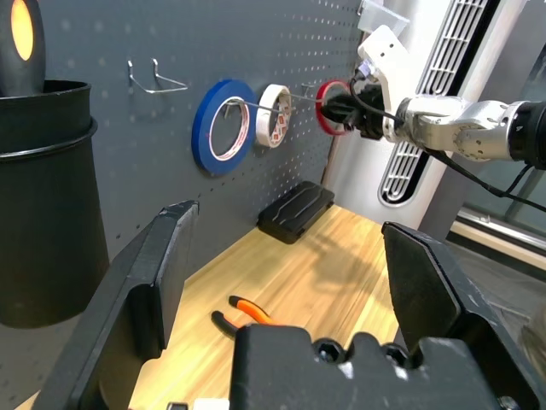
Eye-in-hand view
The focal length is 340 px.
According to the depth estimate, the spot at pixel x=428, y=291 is 90 millimetres from the camera.
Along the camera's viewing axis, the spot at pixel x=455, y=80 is 825 millimetres out.
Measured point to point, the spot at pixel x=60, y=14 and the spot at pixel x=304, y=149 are 520 millimetres apart.
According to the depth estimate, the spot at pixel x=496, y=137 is 336 millimetres from the camera.
